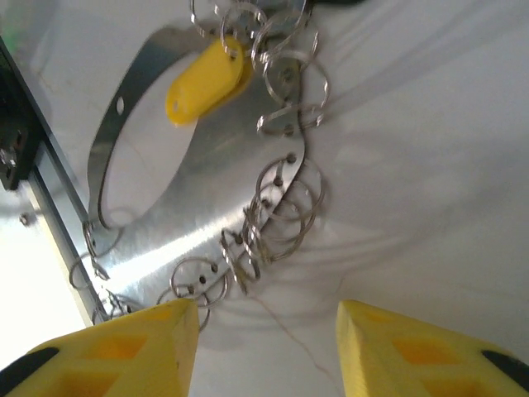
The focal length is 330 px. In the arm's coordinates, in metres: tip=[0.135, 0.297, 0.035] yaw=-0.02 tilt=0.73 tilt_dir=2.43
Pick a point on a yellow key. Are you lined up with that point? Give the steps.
Yellow key: pixel (207, 78)
Where the gripper would land if lowered vertically: (307, 292)
Gap right in the image ≈ -0.042 m
Gap up in the image ≈ 0.080 m
Image right, in the arm's axes = (cos(yaw), sin(yaw)) = (cos(-0.02), sin(-0.02)) = (1.000, -0.020)
Image up, in the arm's axes = (-sin(yaw), cos(yaw)) = (0.020, 1.000)
Move = gap right · image right + gap up · image up = -0.042 · (1.000, -0.020) + 0.080 · (0.020, 1.000) = (-0.040, 0.081) m
Goal = tip + move = (0.135, 0.297) + (-0.040, 0.081) = (0.095, 0.378) m
Distance to move = √((-0.040)² + 0.081²) = 0.090 m
Lined up (within 0.02 m)? 0.090 ≥ 0.02, so no
